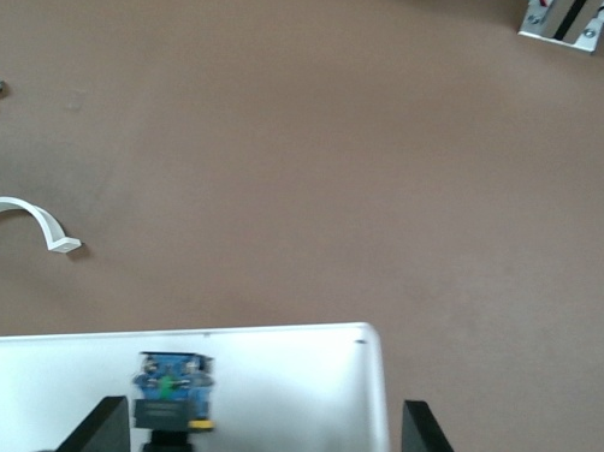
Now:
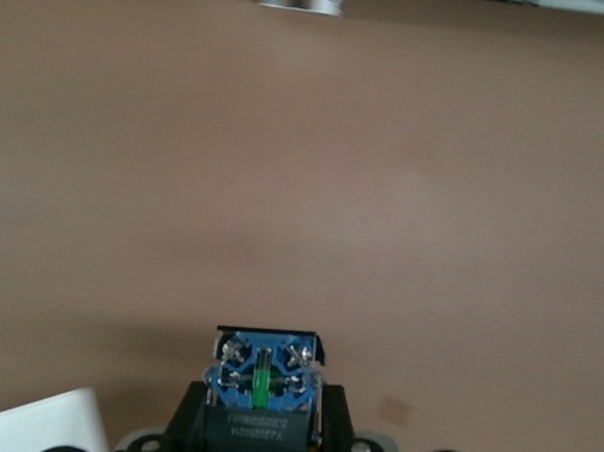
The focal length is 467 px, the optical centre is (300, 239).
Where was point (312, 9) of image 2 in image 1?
[575, 44]
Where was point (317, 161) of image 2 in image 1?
[551, 189]
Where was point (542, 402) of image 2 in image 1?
out of view
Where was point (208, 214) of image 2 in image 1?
[427, 217]
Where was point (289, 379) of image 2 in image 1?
moved
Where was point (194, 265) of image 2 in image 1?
[402, 262]
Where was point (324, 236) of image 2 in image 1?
[546, 265]
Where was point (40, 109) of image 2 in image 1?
[286, 89]
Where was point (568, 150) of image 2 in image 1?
out of view
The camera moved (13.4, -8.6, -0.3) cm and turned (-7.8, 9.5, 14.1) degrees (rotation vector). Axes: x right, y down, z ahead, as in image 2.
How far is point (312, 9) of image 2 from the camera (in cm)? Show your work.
Same point in image 1: (575, 44)
Lens distortion: small
With the camera's turn undone = (575, 44) rotated by (7.8, -9.5, -14.1) degrees = (434, -71)
Shift in x = 434 - 312 = 122 px
Pixels from centre = 434 - 300 = 134 px
Depth = (focal length * move right - pixels from centre * move ahead) / shift = (467 * 13.4 - 134 * (-0.3)) / 122 = (6257.8 - (-40.2)) / 122 = 6298 / 122 = 51.6 cm
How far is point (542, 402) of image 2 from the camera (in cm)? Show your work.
Same point in image 1: out of view, so can't triangulate
Estimated depth ~ 47.7 cm
